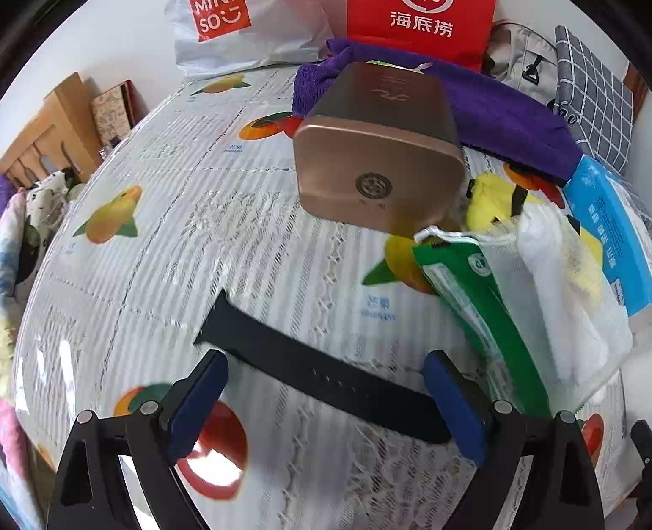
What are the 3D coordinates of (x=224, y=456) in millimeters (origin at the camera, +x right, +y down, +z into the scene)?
(-47, 86, 88)

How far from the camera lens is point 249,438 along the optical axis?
3.69 inches

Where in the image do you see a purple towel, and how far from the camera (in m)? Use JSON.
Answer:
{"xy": [491, 102], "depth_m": 0.267}

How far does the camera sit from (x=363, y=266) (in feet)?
0.448

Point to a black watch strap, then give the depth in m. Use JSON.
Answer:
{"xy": [317, 367], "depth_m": 0.111}

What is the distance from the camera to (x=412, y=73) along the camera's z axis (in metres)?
0.146

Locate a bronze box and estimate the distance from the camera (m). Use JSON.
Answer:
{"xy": [380, 149], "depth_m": 0.103}

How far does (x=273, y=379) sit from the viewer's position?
108mm

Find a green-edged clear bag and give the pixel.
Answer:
[521, 299]

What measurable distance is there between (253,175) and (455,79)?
1.121 ft

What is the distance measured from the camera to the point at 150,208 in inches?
6.44

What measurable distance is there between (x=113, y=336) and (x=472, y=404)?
18.3 cm

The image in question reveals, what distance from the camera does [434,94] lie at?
0.418ft

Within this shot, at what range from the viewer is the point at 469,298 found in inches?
4.51

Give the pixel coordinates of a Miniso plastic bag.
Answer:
(229, 26)

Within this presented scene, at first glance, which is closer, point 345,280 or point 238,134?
point 345,280

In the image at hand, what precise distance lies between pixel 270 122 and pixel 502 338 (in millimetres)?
242

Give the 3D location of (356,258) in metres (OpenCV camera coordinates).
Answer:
(0.016, -0.004, 0.139)

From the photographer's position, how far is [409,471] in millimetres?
85

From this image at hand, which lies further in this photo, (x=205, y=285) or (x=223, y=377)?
(x=205, y=285)

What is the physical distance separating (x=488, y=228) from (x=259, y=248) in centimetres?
12.3

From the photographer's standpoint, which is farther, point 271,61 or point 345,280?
point 271,61
